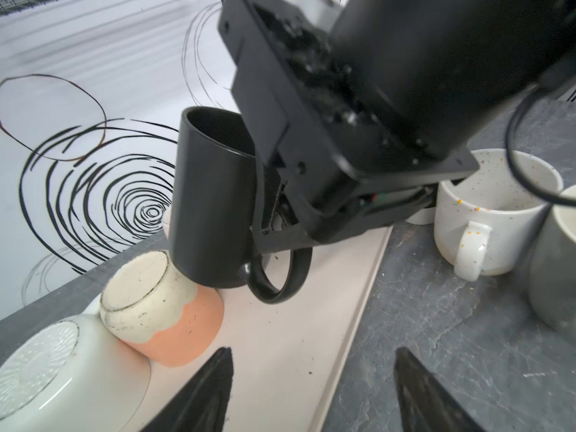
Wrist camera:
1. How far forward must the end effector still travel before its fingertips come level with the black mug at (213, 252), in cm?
7.3 centimetres
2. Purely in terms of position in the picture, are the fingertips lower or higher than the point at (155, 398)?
higher
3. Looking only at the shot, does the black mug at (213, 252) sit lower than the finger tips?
no
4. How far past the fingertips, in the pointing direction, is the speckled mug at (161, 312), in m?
0.103 metres
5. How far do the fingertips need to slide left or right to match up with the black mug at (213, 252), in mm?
64 millimetres left
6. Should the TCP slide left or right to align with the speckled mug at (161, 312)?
left
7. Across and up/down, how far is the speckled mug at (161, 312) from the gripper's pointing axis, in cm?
13.8 centimetres left / 8.3 centimetres down
